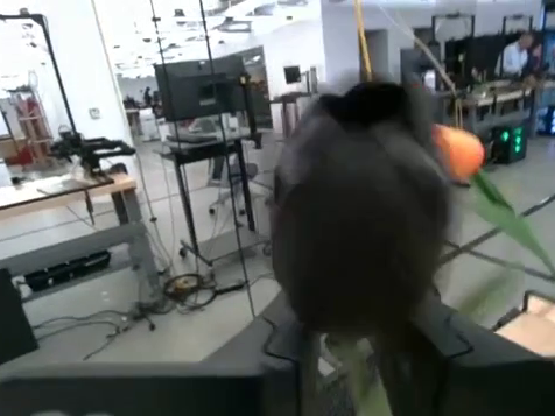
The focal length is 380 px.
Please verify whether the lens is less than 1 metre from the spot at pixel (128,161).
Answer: no
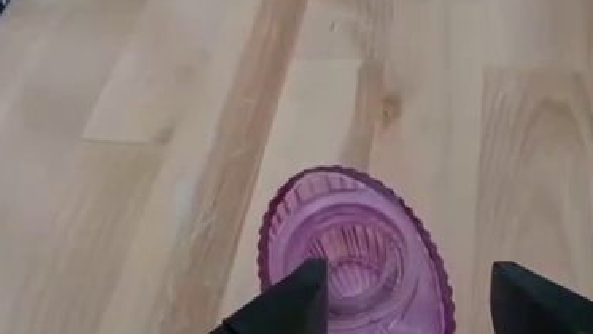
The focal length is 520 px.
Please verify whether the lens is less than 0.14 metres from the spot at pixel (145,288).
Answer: no
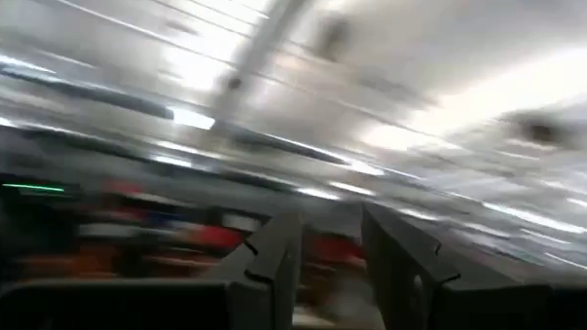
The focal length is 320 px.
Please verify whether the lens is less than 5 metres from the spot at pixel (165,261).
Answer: yes
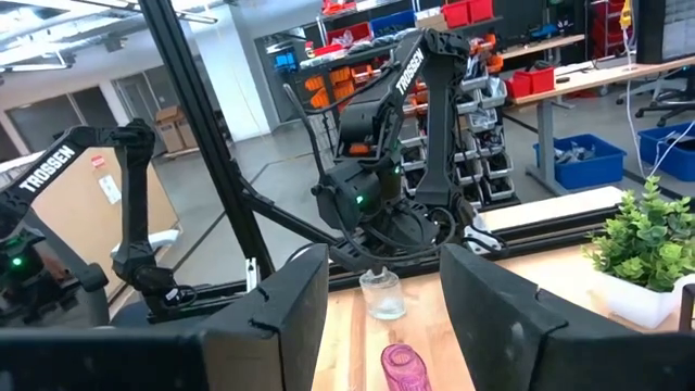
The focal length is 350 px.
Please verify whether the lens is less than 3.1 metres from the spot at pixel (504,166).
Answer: yes
